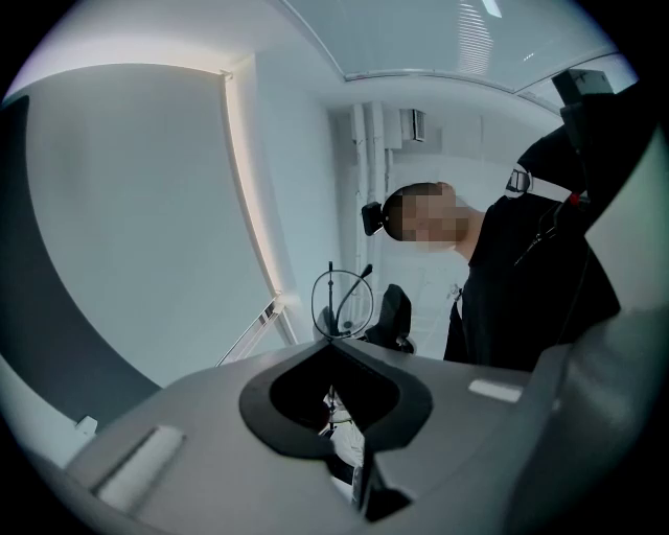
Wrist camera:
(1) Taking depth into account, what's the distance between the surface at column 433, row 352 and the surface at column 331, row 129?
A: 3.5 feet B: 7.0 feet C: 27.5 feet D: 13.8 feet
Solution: D
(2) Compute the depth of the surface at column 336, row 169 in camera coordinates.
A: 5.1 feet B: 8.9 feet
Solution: A
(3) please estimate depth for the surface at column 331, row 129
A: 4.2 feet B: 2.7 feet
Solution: A
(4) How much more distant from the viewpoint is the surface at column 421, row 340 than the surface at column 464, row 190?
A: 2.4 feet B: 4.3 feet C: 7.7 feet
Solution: B
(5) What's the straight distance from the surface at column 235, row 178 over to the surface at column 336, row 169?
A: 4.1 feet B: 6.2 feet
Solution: A
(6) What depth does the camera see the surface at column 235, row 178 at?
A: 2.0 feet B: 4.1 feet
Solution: A
